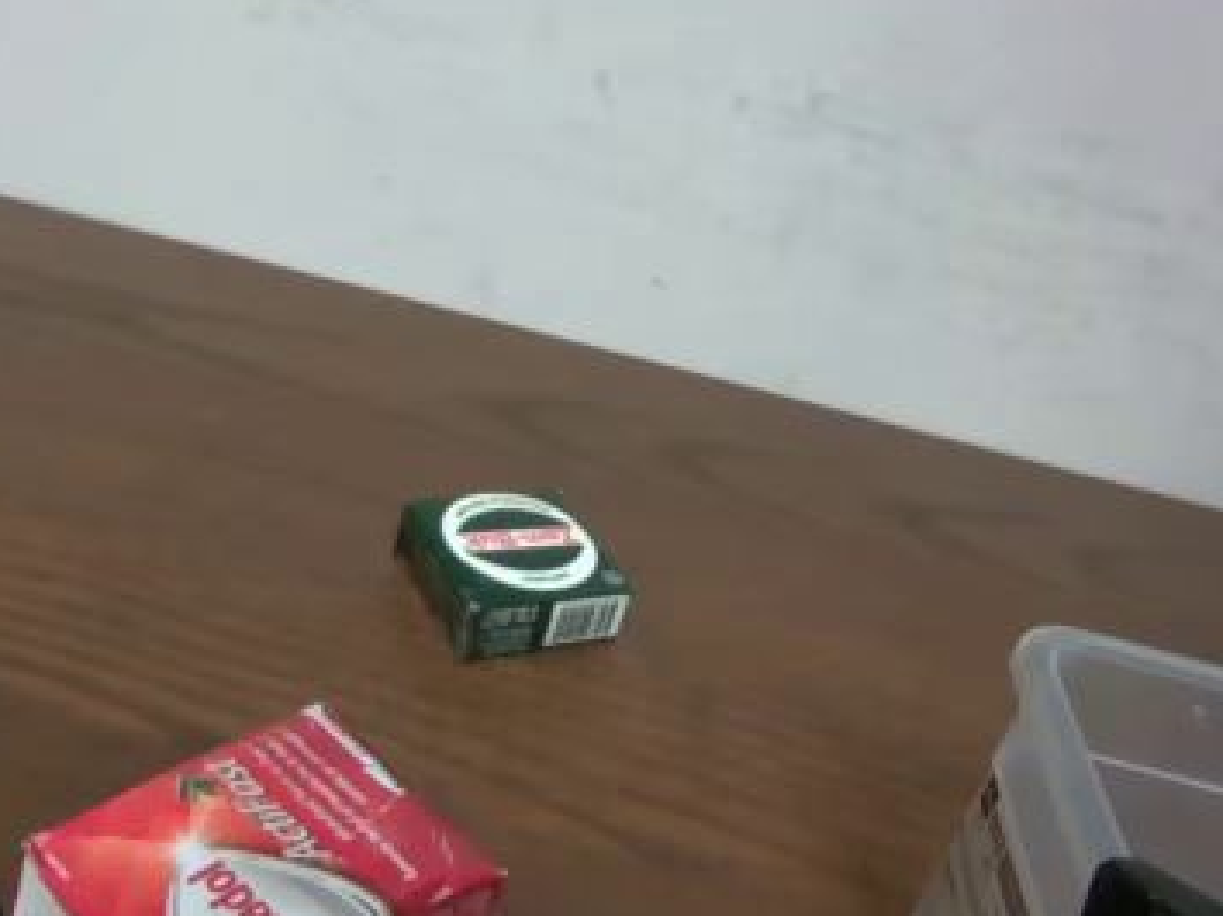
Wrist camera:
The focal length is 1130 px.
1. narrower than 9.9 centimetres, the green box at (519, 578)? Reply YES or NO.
YES
